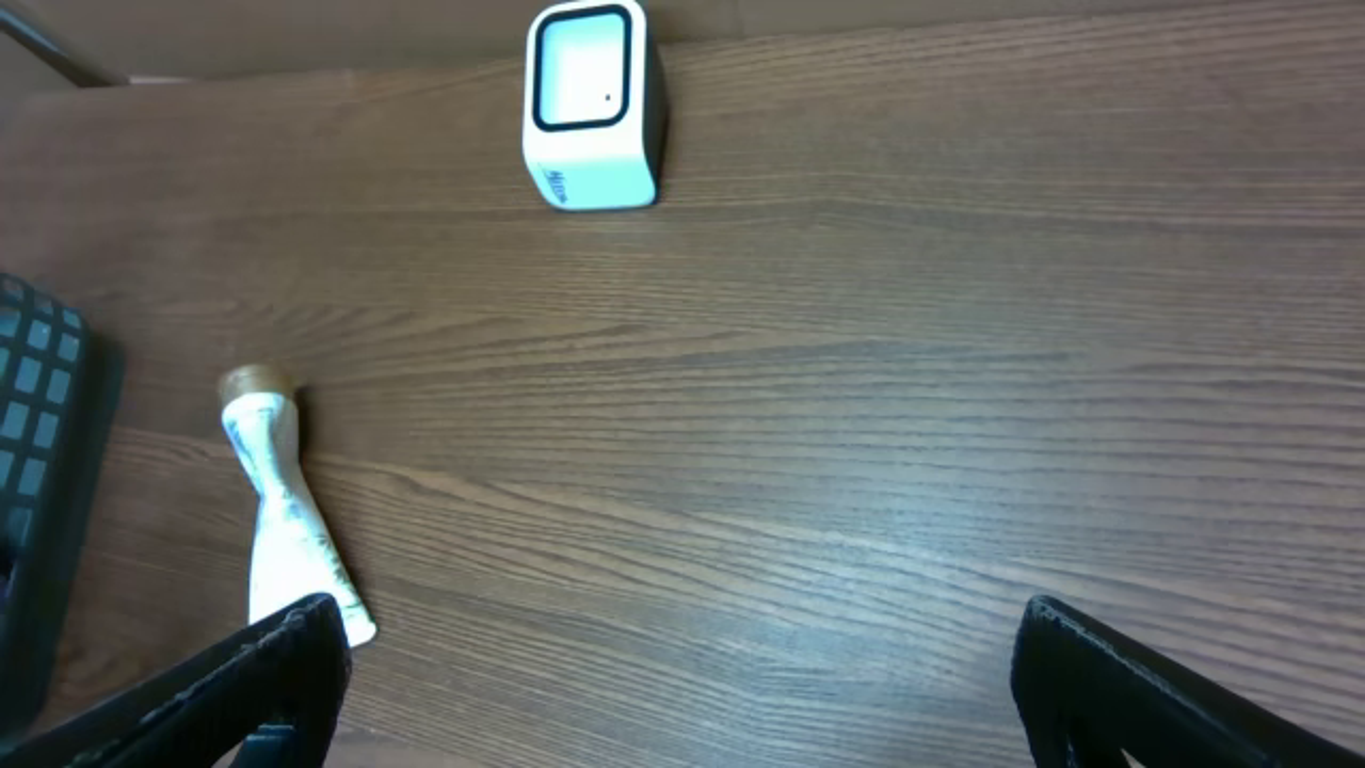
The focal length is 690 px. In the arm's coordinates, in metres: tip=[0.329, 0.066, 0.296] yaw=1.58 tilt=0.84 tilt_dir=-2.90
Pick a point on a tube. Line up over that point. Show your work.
Tube: at (295, 562)
Where the gripper would land: (819, 650)
Error right in the picture ≈ -0.324 m
Error up in the picture ≈ 0.050 m
Picture right, in the arm's axes = (cos(yaw), sin(yaw)) = (cos(1.58), sin(1.58)) = (-0.009, 1.000)
Picture up, in the arm's axes = (-sin(yaw), cos(yaw)) = (-1.000, -0.009)
Move = error right · picture right + error up · picture up = -0.324 · (-0.009, 1.000) + 0.050 · (-1.000, -0.009) = (-0.047, -0.324) m
Goal = tip + move = (0.329, 0.066) + (-0.047, -0.324) = (0.282, -0.258) m
Length of the move = √((-0.047)² + (-0.324)²) = 0.327 m
Lined up before moving (within 0.02 m)? 0.327 ≥ 0.02, so no
